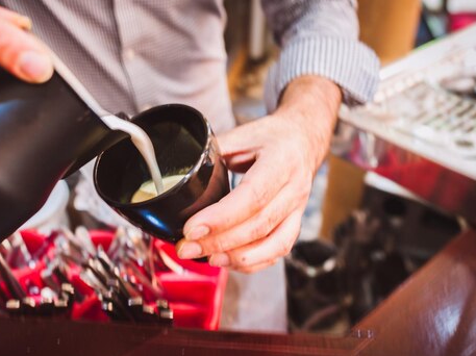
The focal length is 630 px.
Is the point at 244,312 more than 11 inches from where the picture was taken? True or false?
true
How much distance separates the camera from the shirt cuff?
22.7 inches
I'm checking: the point at 207,101 further than 60 inches from the camera? True or false?
false
Quick one: depth of the point at 71,267?
19.9 inches
Estimate the distance from the camera to the point at 284,160.
18.0 inches
How much is the distance from the shirt cuff @ 328,66 to the point at 284,160?
6.3 inches
